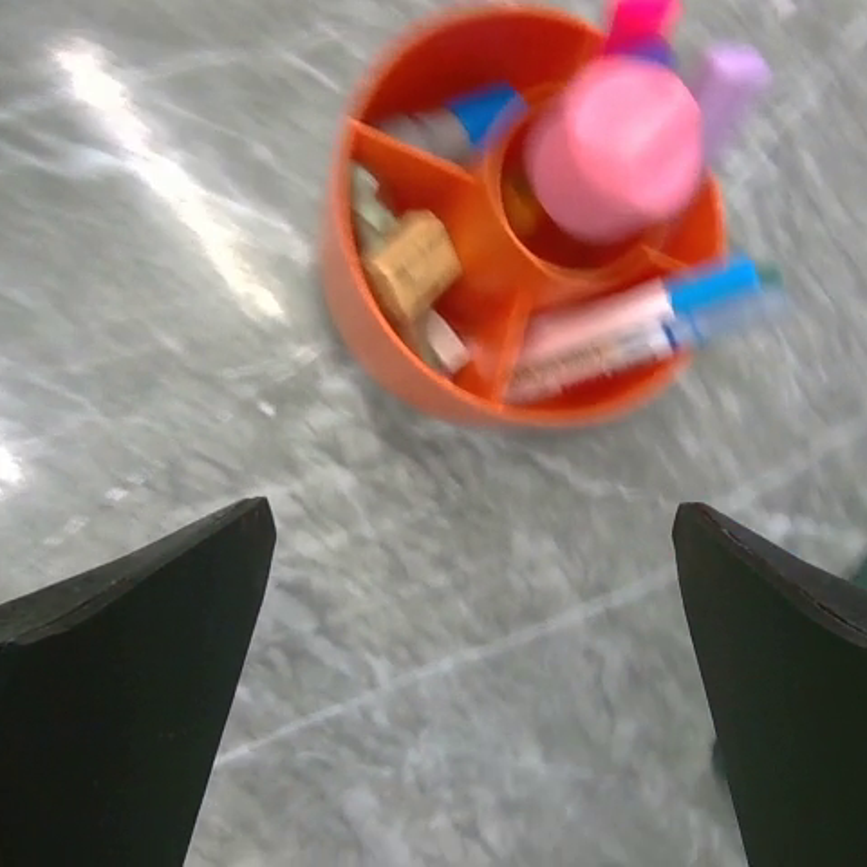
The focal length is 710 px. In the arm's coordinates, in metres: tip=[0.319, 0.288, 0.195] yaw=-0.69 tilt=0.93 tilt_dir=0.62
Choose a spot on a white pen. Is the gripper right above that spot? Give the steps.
White pen: at (625, 326)
Spot straight below the gripper: (355, 473)
Error right in the picture ~ 0.087 m
Error up in the picture ~ 0.058 m
Picture right, in the arm's axes = (cos(yaw), sin(yaw)) = (cos(-0.69), sin(-0.69)) = (0.771, -0.637)
Picture up, in the arm's axes = (-sin(yaw), cos(yaw)) = (0.637, 0.771)
Move = error right * picture right + error up * picture up = 0.087 * (0.771, -0.637) + 0.058 * (0.637, 0.771) = (0.104, -0.011) m
Target = tip + move = (0.319, 0.288) + (0.104, -0.011) = (0.423, 0.277) m
Distance to move = sqrt(0.104**2 + (-0.011)**2) = 0.105 m
Lined up (within 0.02 m)? 0.105 >= 0.02, so no
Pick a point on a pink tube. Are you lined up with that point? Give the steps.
Pink tube: at (611, 152)
Spot straight below the gripper: (355, 473)
Error right in the picture ~ 0.047 m
Error up in the picture ~ 0.093 m
Picture right, in the arm's axes = (cos(yaw), sin(yaw)) = (cos(-0.69), sin(-0.69)) = (0.771, -0.637)
Picture up, in the arm's axes = (-sin(yaw), cos(yaw)) = (0.637, 0.771)
Move = error right * picture right + error up * picture up = 0.047 * (0.771, -0.637) + 0.093 * (0.637, 0.771) = (0.095, 0.042) m
Target = tip + move = (0.319, 0.288) + (0.095, 0.042) = (0.414, 0.330) m
Distance to move = sqrt(0.095**2 + 0.042**2) = 0.104 m
Lined up (within 0.02 m)? 0.104 >= 0.02, so no
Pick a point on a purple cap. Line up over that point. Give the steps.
Purple cap: at (732, 82)
Spot straight below the gripper: (355, 473)
Error right in the picture ~ 0.101 m
Error up in the picture ~ 0.132 m
Picture right, in the arm's axes = (cos(yaw), sin(yaw)) = (cos(-0.69), sin(-0.69)) = (0.771, -0.637)
Picture up, in the arm's axes = (-sin(yaw), cos(yaw)) = (0.637, 0.771)
Move = error right * picture right + error up * picture up = 0.101 * (0.771, -0.637) + 0.132 * (0.637, 0.771) = (0.162, 0.037) m
Target = tip + move = (0.319, 0.288) + (0.162, 0.037) = (0.481, 0.325) m
Distance to move = sqrt(0.162**2 + 0.037**2) = 0.166 m
Lined up already (within 0.02 m)? 0.166 >= 0.02, so no
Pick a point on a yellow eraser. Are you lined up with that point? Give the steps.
Yellow eraser: at (412, 262)
Spot straight below the gripper: (355, 473)
Error right in the picture ~ 0.009 m
Error up in the picture ~ 0.077 m
Picture right, in the arm's axes = (cos(yaw), sin(yaw)) = (cos(-0.69), sin(-0.69)) = (0.771, -0.637)
Picture up, in the arm's axes = (-sin(yaw), cos(yaw)) = (0.637, 0.771)
Move = error right * picture right + error up * picture up = 0.009 * (0.771, -0.637) + 0.077 * (0.637, 0.771) = (0.056, 0.054) m
Target = tip + move = (0.319, 0.288) + (0.056, 0.054) = (0.375, 0.342) m
Distance to move = sqrt(0.056**2 + 0.054**2) = 0.078 m
Lined up (within 0.02 m)? 0.078 >= 0.02, so no
